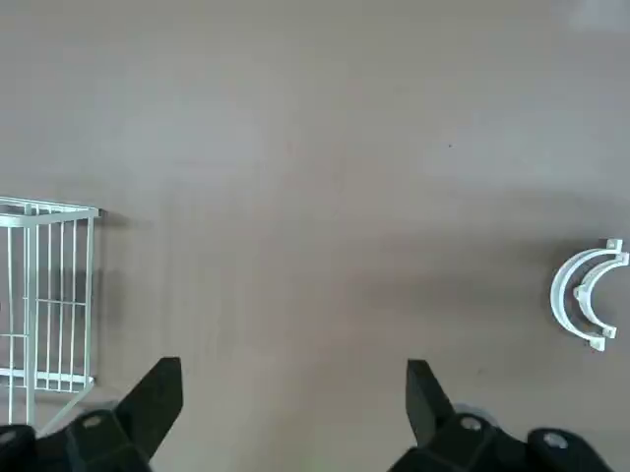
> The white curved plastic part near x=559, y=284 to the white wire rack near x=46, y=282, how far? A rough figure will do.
34 in.
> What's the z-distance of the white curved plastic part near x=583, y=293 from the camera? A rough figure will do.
25 in.
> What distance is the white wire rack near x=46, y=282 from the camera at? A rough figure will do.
25 in.
